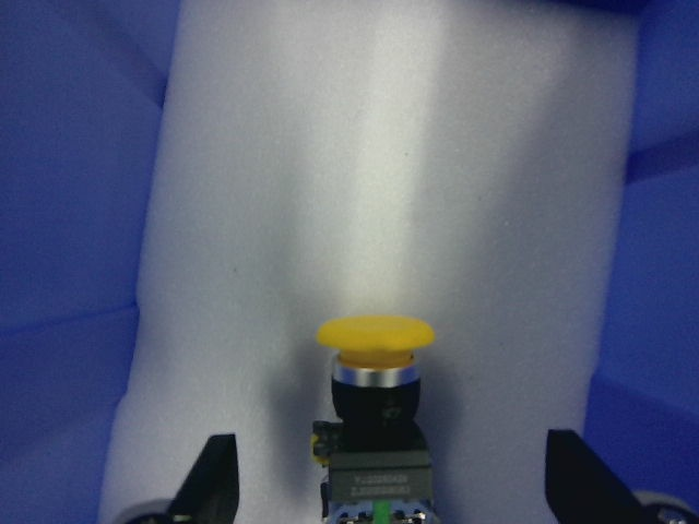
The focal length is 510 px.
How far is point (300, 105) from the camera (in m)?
0.19
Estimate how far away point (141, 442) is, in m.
0.19
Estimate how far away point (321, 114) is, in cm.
19.4
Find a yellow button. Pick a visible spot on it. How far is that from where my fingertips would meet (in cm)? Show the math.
Where the fingertips would meet: pixel (389, 444), depth: about 16.0 cm
Yellow button: pixel (379, 343), depth: about 16.9 cm
Forward = object depth - fingertip depth = 16.9 - 16.0 = 0.9 cm
Right of the fingertips: about -0.3 cm
Down from the fingertips: about -3.1 cm
Total distance = sqrt(forward^2 + right^2 + down^2) = sqrt(0.9^2 + (-0.3)^2 + (-3.1)^2) = 3.2 cm
